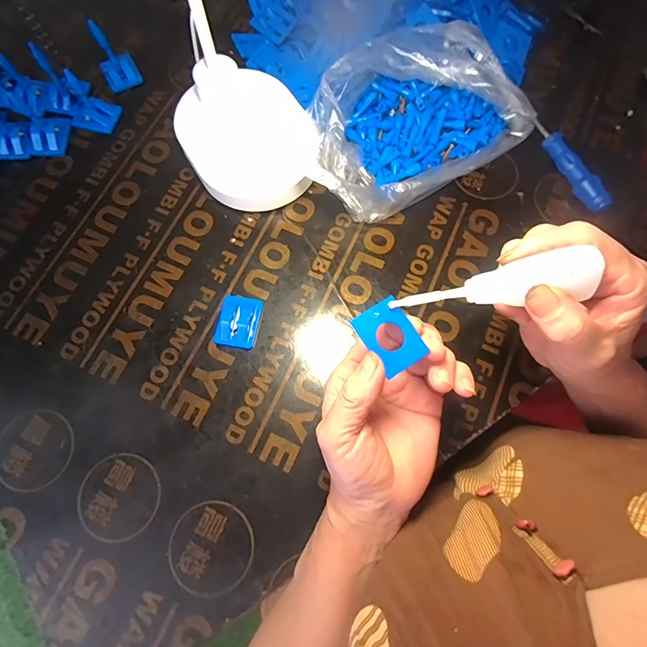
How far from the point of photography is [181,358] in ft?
1.10

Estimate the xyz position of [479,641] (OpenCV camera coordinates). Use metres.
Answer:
(0.072, 0.148, 0.183)

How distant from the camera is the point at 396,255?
0.36m

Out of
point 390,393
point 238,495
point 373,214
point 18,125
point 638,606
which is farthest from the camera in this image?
point 18,125

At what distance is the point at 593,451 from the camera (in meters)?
0.26

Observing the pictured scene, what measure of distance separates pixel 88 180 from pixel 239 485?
0.33 m

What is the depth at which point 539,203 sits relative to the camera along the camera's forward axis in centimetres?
37.4

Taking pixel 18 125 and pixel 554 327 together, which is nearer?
pixel 554 327

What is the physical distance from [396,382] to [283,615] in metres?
0.18

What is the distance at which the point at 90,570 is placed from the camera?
11.30 inches

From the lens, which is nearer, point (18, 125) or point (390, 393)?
point (390, 393)

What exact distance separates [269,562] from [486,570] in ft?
0.51

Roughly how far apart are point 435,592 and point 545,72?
499 millimetres

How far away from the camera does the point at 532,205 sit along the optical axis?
0.37 meters

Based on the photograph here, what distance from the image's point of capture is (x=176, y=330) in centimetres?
34.4

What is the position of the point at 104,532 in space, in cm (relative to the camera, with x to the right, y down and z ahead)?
(-16.4, 15.7, 29.5)

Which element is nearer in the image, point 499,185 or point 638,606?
point 638,606

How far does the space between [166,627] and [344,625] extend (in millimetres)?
129

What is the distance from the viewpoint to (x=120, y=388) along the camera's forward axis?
0.33 metres

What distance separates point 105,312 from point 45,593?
8.48 inches

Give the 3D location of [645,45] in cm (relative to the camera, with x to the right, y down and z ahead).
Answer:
(34.6, -29.8, 42.2)

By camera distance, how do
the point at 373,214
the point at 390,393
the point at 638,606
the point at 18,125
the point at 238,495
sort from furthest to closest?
1. the point at 18,125
2. the point at 373,214
3. the point at 238,495
4. the point at 390,393
5. the point at 638,606

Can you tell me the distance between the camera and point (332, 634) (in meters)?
0.25
